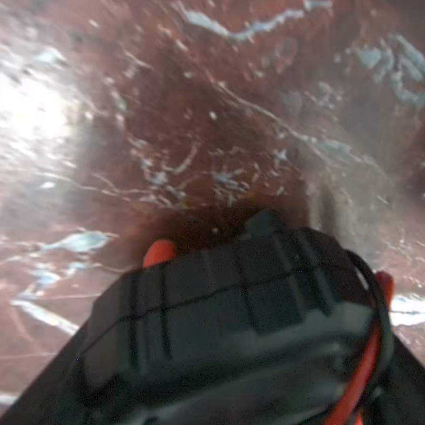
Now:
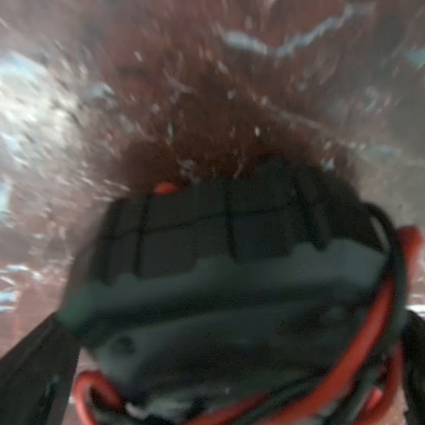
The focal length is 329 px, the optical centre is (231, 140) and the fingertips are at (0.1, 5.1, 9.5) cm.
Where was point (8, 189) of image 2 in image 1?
out of view
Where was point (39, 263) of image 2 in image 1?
out of view
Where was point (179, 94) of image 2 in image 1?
[134, 69]
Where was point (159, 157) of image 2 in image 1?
[110, 134]
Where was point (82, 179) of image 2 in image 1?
[22, 151]
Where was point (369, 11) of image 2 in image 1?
[326, 7]
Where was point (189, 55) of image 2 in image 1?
[148, 30]
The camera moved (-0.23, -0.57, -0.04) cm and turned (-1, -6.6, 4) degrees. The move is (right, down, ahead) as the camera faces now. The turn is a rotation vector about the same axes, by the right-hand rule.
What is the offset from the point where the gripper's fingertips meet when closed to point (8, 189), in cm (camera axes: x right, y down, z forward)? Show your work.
In image 1: out of view, so can't triangulate
Estimated depth ≈ 9.3 cm
Right of the camera = (x - centre x) × depth / focal length = (8 - 231) × 9.3 / 329 = -6.3 cm
Down from the camera = (y - centre y) × depth / focal length = (189 - 140) × 9.3 / 329 = 1.4 cm
From the fingertips = (right, down, depth) - fingertips = (-6.3, 1.4, 9.3) - (0.1, 5.1, 9.5) = (-6.4, -3.7, -0.2) cm
Between the fingers? no
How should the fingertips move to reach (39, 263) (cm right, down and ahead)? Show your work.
In image 1: out of view, so can't triangulate
Estimated depth ≈ 10.6 cm
Right of the camera ≈ -6.2 cm
Down from the camera ≈ 3.7 cm
From the fingertips = (right, down, depth) - fingertips = (-6.2, 3.7, 10.6) - (0.1, 5.1, 9.5) = (-6.3, -1.4, 1.1) cm
Between the fingers? no
